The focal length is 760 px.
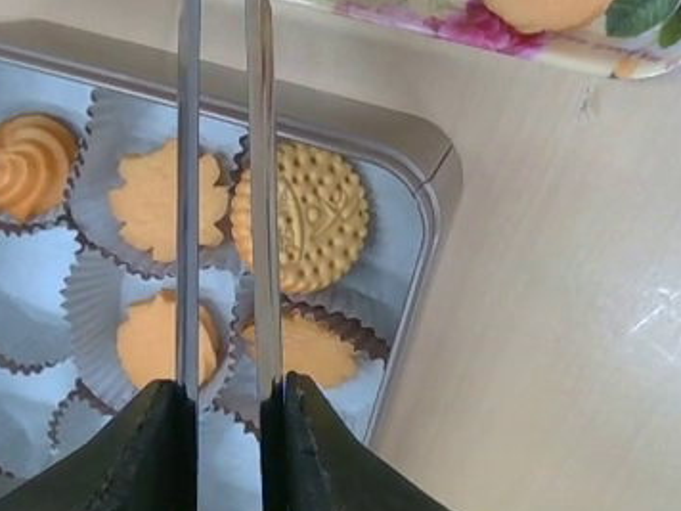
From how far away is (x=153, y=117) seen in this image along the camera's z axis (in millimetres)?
265

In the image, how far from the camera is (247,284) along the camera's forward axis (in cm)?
26.2

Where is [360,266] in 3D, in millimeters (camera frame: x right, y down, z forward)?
(6, 4, 266)

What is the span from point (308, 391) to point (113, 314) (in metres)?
0.18

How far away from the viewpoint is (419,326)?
0.27 metres

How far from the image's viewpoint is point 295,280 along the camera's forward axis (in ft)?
0.80

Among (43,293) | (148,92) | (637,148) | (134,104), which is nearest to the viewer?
(148,92)

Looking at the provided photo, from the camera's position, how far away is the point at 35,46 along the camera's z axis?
225 mm

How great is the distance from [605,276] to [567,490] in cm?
8.3

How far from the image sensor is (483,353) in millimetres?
270

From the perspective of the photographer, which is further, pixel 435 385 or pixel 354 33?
pixel 435 385

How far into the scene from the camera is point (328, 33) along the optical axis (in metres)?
0.25

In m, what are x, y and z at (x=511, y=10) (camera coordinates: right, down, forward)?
(0.046, -0.066, 0.214)

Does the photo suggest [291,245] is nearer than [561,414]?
Yes

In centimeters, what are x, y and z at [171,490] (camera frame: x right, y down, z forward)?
(-2.9, 4.0, 12.4)

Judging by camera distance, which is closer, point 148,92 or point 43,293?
point 148,92

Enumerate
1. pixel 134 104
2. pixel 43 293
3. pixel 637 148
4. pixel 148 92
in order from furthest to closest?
pixel 43 293 → pixel 134 104 → pixel 637 148 → pixel 148 92

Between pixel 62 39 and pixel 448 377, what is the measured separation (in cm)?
17.8

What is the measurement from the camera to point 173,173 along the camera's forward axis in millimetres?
266

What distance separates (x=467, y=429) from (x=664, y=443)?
65 millimetres

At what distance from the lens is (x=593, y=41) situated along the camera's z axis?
0.733 ft

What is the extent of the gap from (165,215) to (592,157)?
0.460ft

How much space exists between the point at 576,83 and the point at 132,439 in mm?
181
